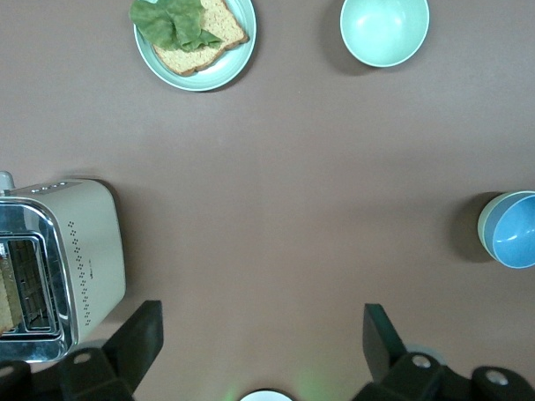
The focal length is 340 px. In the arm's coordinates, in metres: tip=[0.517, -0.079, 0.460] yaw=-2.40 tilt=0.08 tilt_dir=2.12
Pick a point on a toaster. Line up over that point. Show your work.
Toaster: pixel (62, 253)
Going straight down, the gripper lands at: (282, 185)
Offset right in the picture ≈ -0.305 m
Offset up in the picture ≈ -0.065 m
Picture right, in the arm's axes = (cos(yaw), sin(yaw)) = (cos(-2.40), sin(-2.40)) = (-0.737, -0.675)
Picture up, in the arm's axes = (-sin(yaw), cos(yaw)) = (0.675, -0.737)
Move = offset right × picture right + offset up × picture up = -0.305 × (-0.737, -0.675) + (-0.065) × (0.675, -0.737) = (0.181, 0.254) m
New position = tip + move = (0.517, -0.079) + (0.181, 0.254) = (0.698, 0.175) m
Length of the move = √(0.181² + 0.254²) = 0.312 m
Already lined up (within 0.02 m)? 0.312 ≥ 0.02, so no
